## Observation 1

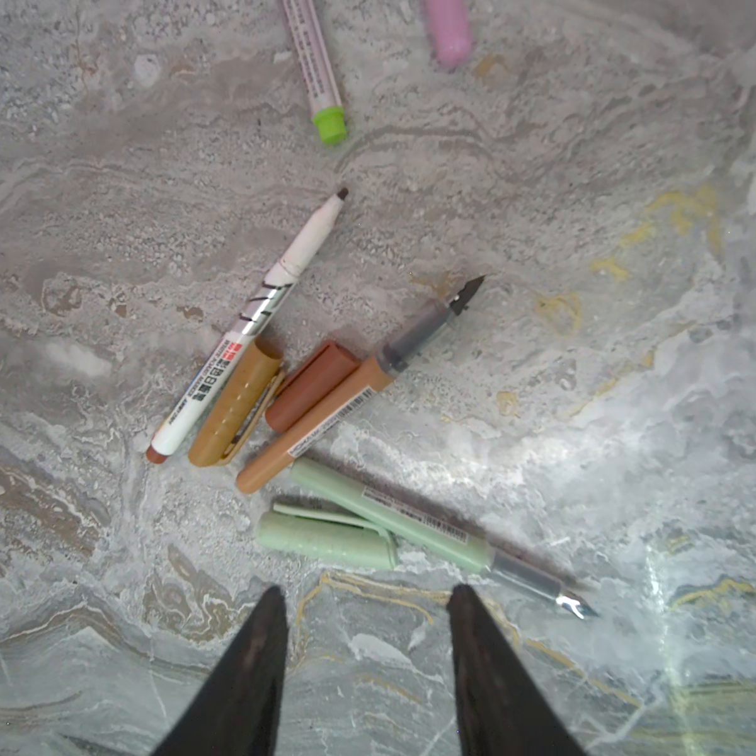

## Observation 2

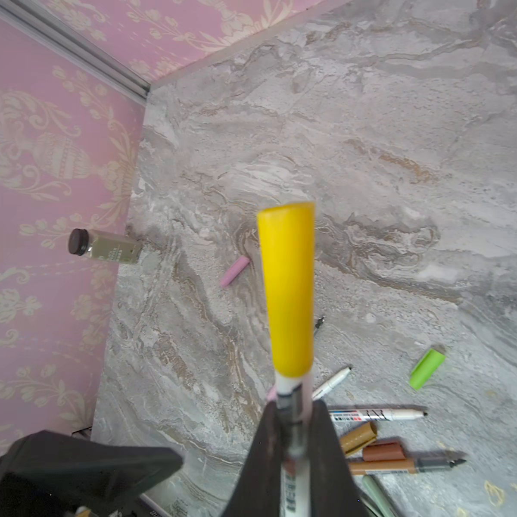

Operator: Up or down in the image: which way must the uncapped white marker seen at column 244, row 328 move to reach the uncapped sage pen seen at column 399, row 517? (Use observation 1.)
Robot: Down
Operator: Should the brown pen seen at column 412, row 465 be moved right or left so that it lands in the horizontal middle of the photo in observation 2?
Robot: Left
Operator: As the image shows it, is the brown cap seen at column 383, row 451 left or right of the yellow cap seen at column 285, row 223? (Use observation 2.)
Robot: Right
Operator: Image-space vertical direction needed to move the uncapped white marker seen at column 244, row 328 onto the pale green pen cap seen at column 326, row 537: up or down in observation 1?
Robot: Down
